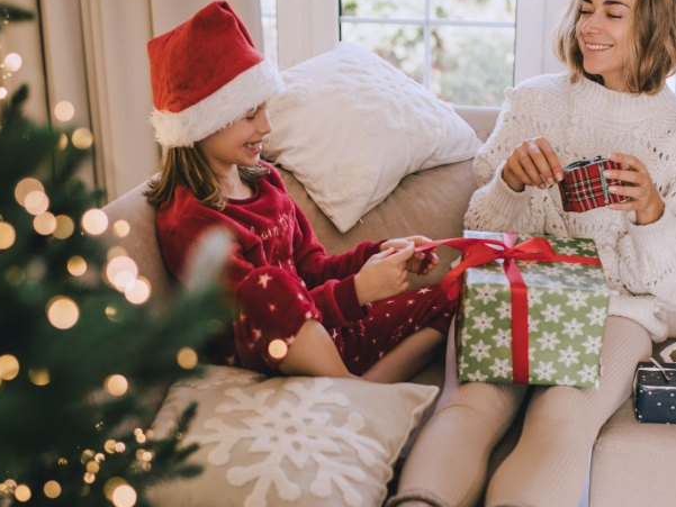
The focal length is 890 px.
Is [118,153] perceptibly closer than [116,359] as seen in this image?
No

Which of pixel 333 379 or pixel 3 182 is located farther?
pixel 333 379

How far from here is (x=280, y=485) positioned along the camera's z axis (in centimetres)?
126

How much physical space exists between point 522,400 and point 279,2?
1.72 metres

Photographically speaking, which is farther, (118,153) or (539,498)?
(118,153)

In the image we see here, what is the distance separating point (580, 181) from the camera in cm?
168

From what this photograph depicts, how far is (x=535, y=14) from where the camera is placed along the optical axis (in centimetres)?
273

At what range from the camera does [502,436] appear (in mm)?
1637

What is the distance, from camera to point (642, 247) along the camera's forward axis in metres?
1.85

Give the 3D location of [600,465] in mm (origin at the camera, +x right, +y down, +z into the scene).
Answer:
(500, 405, 1665)

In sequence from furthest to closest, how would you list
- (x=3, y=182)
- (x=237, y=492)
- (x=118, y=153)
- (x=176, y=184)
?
(x=118, y=153) → (x=176, y=184) → (x=237, y=492) → (x=3, y=182)

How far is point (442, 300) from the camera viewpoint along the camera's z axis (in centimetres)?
197

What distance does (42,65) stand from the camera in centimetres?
278

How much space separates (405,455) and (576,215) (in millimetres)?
747

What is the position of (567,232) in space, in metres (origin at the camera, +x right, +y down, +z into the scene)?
(0.52, -0.05, 1.99)

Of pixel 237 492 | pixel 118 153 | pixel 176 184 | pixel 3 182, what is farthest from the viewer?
pixel 118 153

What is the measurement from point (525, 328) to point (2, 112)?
1.05 m

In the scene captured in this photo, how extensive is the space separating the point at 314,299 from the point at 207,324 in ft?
3.20

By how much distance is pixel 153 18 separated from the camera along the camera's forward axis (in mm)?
2692

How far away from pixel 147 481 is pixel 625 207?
1210mm

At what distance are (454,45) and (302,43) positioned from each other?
0.50 meters

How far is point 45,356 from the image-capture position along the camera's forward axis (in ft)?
2.23

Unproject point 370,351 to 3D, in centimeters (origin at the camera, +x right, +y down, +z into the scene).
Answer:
(7, 21, 189)
